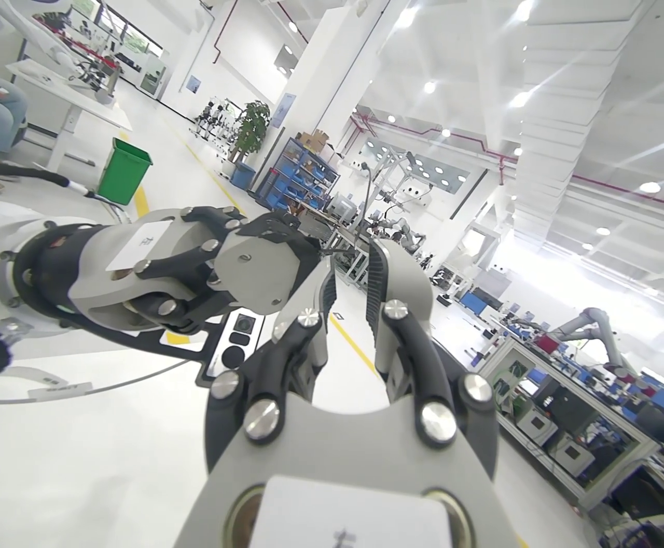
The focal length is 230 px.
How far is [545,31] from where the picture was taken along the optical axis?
299.7 centimetres

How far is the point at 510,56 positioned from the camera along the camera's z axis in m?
3.63

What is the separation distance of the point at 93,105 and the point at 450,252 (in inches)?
267.64

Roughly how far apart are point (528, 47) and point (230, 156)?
536.8cm

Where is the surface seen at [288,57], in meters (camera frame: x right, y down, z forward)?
(-1.793, -5.636, 6.547)

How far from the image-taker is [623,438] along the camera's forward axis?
2.08 m

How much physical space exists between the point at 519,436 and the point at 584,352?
1.48 metres

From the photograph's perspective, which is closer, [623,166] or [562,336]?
[562,336]

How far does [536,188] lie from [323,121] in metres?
4.79

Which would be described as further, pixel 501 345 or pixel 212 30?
pixel 212 30

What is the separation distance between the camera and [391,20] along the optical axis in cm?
444.2

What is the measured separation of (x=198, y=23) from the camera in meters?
5.55

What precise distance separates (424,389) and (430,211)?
23.399ft

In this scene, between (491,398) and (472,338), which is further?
(472,338)

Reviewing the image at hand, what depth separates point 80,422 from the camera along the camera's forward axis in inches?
12.23

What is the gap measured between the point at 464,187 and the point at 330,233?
4267mm

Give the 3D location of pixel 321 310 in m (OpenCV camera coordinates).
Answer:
(-0.012, 0.021, 0.089)

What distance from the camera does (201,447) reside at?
0.37m

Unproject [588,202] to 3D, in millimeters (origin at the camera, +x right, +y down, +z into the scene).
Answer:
(4837, -1108, 4729)

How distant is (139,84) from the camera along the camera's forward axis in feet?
17.58

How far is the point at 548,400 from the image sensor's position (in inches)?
97.09

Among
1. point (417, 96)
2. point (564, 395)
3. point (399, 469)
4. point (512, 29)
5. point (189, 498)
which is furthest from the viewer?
point (417, 96)

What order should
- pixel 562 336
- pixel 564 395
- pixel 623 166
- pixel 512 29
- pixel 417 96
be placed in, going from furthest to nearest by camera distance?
1. pixel 417 96
2. pixel 623 166
3. pixel 512 29
4. pixel 562 336
5. pixel 564 395
